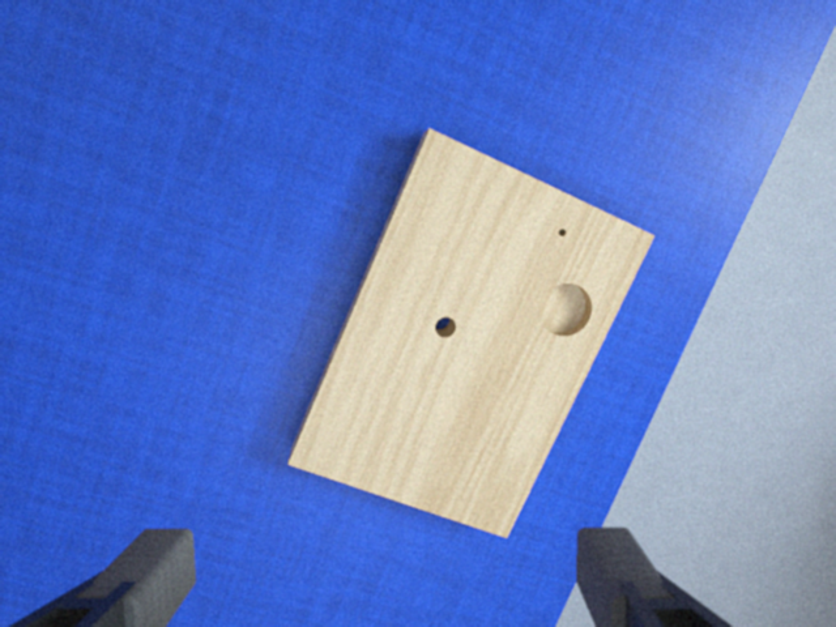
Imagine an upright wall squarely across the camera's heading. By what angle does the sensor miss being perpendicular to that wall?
approx. 13°
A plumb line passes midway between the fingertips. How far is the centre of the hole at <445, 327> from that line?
approx. 53 mm
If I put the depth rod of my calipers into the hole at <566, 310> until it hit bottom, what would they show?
approx. 11 mm
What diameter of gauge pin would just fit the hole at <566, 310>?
approx. 34 mm
